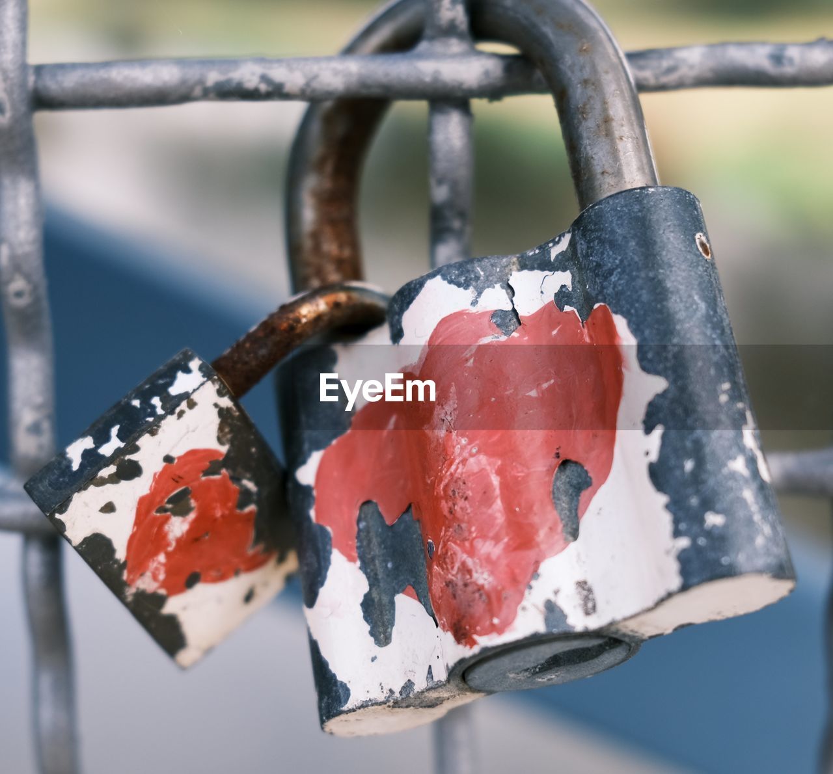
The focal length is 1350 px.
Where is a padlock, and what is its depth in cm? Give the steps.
Position in the image: (192, 484)
Edges: (125, 604), (325, 288)
Apparent size = sqrt((325 - 125)^2 + (604 - 288)^2) = 374 px
Actual size: about 5.0 cm
Depth = focal length * actual size / apparent size = 1350 * 5.0 / 374 = 18.0 cm
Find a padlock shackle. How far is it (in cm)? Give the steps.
Position in the image: (297, 331)
Edges: (217, 373), (375, 289)
Apparent size = sqrt((375 - 217)^2 + (373 - 289)^2) = 179 px
Actual size: about 2.4 cm
Depth = focal length * actual size / apparent size = 1350 * 2.4 / 179 = 18.1 cm
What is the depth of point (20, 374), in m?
0.20
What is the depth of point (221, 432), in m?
0.18
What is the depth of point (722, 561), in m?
0.14
